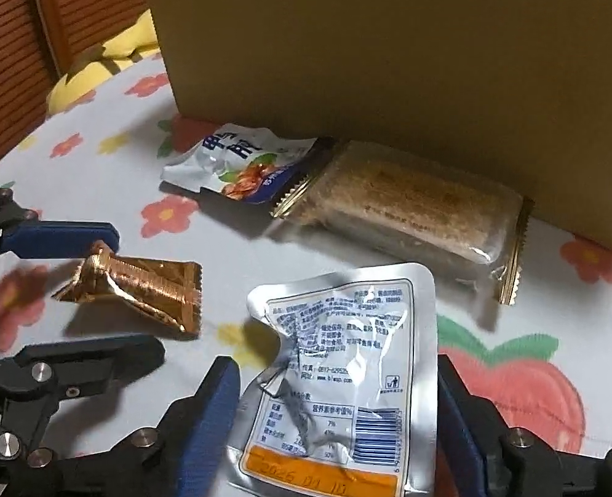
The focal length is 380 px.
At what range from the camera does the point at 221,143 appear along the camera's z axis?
0.640 ft

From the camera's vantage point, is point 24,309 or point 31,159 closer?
point 24,309

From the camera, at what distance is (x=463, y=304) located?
5.36 inches

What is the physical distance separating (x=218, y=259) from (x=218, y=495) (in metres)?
0.099

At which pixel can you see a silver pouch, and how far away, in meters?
[341,387], 0.099 meters

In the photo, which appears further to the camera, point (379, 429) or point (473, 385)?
point (473, 385)

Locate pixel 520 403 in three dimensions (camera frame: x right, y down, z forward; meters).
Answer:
(0.073, 0.053, 0.107)

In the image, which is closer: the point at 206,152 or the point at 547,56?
the point at 547,56

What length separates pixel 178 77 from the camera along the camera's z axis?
0.235 meters

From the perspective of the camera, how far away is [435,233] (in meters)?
0.139

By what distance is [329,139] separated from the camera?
200 millimetres

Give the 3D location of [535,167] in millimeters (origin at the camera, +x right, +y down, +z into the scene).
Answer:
(101, -37, 143)

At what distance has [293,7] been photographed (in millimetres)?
152

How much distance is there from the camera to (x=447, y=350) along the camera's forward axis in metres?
0.124

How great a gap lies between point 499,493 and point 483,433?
0.017 metres

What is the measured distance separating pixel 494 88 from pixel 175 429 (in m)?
0.160

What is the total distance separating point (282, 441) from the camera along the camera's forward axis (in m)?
0.098

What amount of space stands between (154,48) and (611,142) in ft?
2.406
